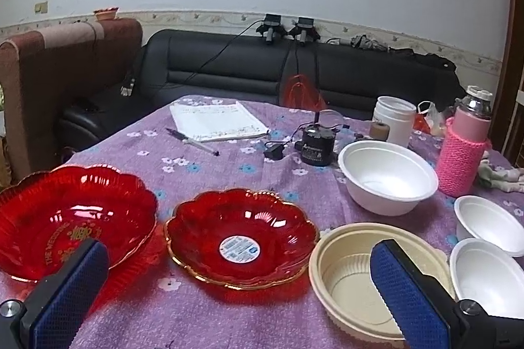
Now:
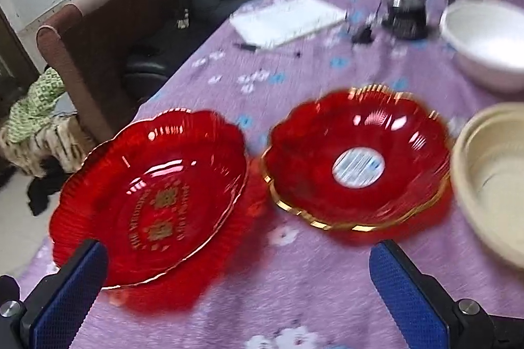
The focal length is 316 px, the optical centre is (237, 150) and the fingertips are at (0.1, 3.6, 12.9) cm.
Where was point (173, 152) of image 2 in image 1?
[96, 199]
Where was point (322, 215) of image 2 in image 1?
[203, 274]
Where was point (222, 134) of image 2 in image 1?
[140, 196]
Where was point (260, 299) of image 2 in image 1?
[143, 324]
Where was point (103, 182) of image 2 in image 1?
[32, 204]
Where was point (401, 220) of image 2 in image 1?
[264, 288]
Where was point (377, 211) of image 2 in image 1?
[246, 281]
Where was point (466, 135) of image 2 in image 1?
[328, 238]
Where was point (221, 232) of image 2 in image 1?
[122, 269]
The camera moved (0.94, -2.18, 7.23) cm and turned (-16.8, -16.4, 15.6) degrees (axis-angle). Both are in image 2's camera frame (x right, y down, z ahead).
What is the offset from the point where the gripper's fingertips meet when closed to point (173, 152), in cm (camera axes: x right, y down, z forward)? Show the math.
Match in image 1: (96, 199)
Lens distortion: too large to triangulate
Estimated depth ≈ 32.0 cm
Right of the camera ≈ -6.7 cm
Down from the camera ≈ 0.2 cm
Offset = (right, down, depth) - fingertips = (-6.7, 0.2, 32.0) - (0.1, 3.6, 12.9) = (-6.8, -3.4, 19.1) cm
If I closed now, would that point be between the fingertips? no
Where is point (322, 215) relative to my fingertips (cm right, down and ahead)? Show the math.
Match in image 1: (203, 274)
Lens distortion: too large to triangulate
Estimated depth ≈ 20.9 cm
Right of the camera ≈ 5.8 cm
Down from the camera ≈ 4.4 cm
Offset = (right, down, depth) - fingertips = (5.8, 4.4, 20.9) - (0.1, 3.6, 12.9) = (5.7, 0.8, 8.0) cm
If I closed now, would that point be between the fingertips? no
